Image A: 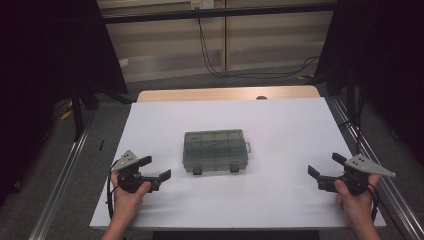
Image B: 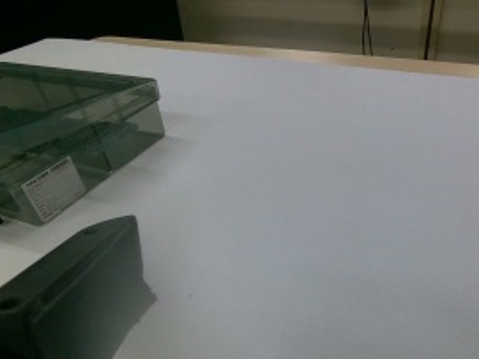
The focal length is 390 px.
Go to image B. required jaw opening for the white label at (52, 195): 33mm
